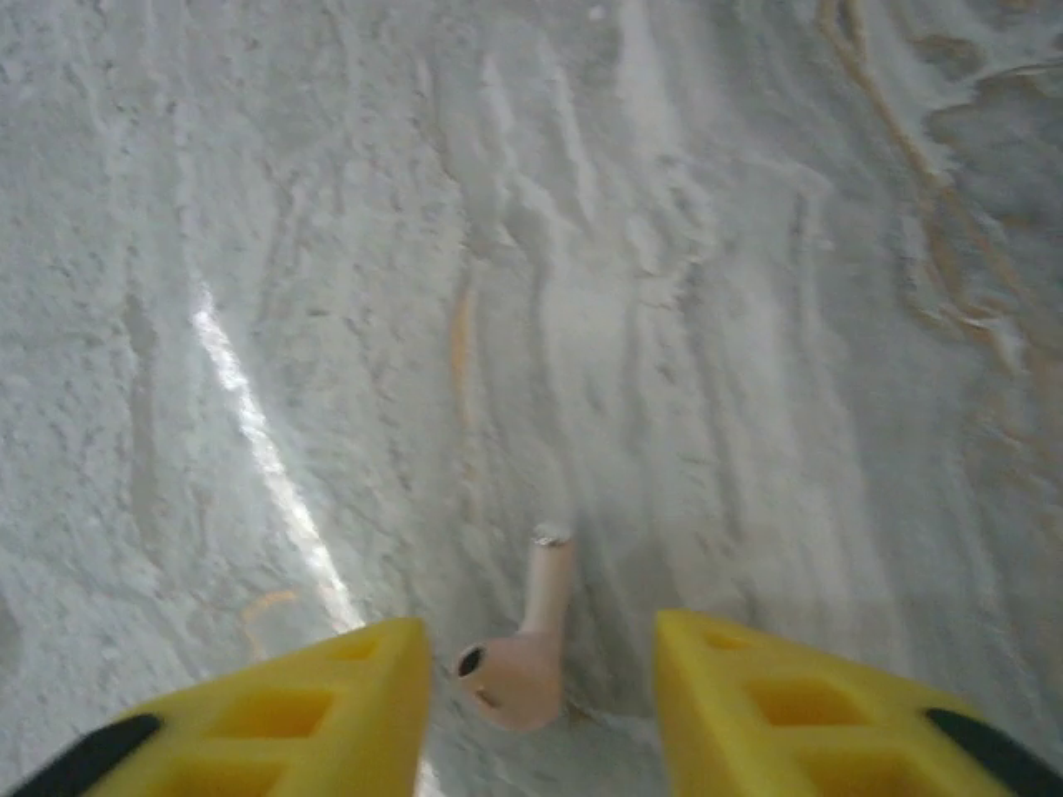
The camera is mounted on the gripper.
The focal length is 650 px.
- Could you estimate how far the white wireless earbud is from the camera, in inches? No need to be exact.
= 4
